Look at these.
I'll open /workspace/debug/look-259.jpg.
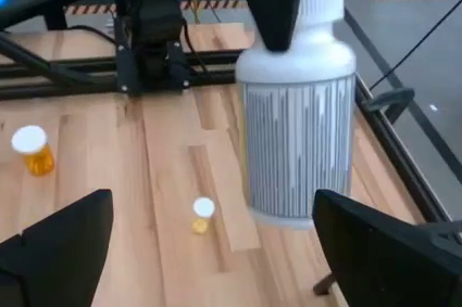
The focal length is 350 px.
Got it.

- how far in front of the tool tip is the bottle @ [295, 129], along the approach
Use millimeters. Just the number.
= 80
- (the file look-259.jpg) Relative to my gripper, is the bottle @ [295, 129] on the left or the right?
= right
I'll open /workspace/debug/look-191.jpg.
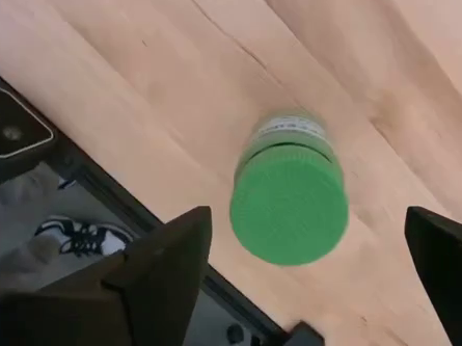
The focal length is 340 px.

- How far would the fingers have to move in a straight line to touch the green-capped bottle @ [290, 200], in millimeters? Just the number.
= 14
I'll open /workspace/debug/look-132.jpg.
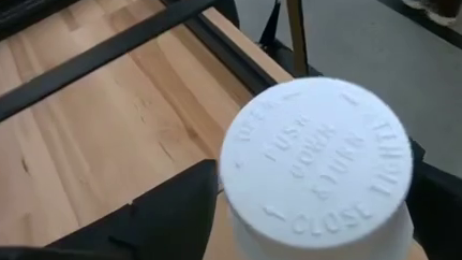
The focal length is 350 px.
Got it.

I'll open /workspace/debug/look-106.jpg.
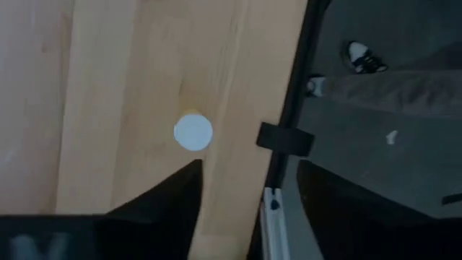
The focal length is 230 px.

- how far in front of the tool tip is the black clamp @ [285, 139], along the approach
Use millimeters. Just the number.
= 125
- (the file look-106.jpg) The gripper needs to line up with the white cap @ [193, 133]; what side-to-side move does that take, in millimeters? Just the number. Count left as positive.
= 38
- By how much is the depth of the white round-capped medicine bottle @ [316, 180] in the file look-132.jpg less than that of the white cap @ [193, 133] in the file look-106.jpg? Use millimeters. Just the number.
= 77
